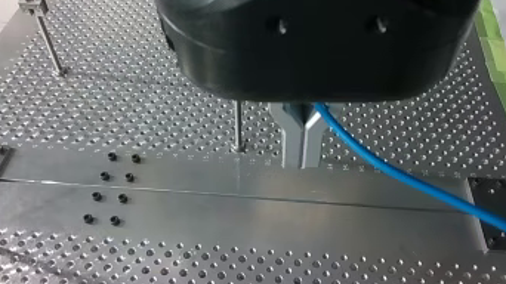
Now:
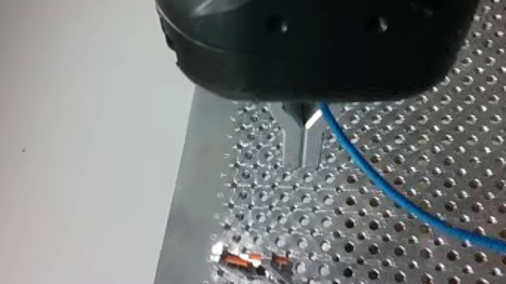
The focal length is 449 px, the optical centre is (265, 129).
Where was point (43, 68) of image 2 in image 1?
out of view
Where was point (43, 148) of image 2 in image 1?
out of view
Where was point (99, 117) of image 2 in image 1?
out of view
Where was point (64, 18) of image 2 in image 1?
out of view
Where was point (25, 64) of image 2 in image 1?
out of view
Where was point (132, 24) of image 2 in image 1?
out of view
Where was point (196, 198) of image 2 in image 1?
out of view
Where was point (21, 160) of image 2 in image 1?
out of view
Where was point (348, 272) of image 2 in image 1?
out of view
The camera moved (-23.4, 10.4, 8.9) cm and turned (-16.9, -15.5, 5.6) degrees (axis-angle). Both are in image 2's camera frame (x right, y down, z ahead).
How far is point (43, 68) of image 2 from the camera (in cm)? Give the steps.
Same point in image 1: out of view, so can't triangulate
Depth ≈ 155.2 cm
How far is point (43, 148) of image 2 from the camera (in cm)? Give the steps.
Same point in image 1: out of view, so can't triangulate
Depth ≈ 140.0 cm
